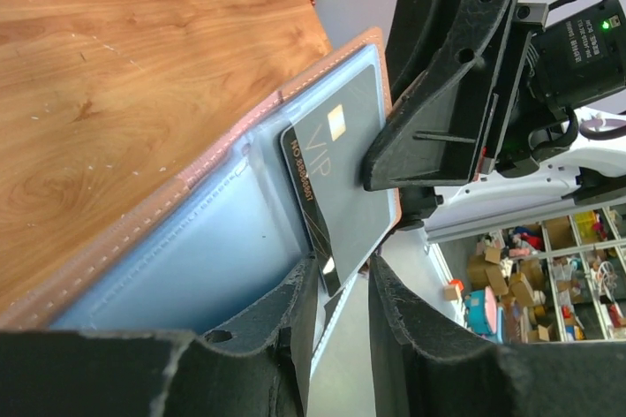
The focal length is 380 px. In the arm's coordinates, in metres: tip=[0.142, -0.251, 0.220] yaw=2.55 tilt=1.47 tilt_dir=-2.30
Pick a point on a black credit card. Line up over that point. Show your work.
Black credit card: at (340, 185)
Going straight down, the gripper lands at: (85, 326)
Gap right in the image ~ -0.015 m (as if seen from straight overhead; perspective puts the point's pixel right of the landing spot)
Gap up in the image ~ 0.022 m
Image right, in the arm's axes = (cos(yaw), sin(yaw)) = (cos(2.55), sin(2.55)) = (-0.830, 0.558)
Image up, in the arm's axes = (-sin(yaw), cos(yaw)) = (-0.558, -0.830)
Move = gap right * image right + gap up * image up = -0.015 * (-0.830, 0.558) + 0.022 * (-0.558, -0.830) = (0.000, -0.027) m
Target = tip + move = (0.142, -0.251) + (0.000, -0.027) = (0.142, -0.278) m
Length of the move = sqrt(0.000**2 + (-0.027)**2) = 0.027 m
Lined up to begin with (within 0.02 m)? 0.027 >= 0.02, so no
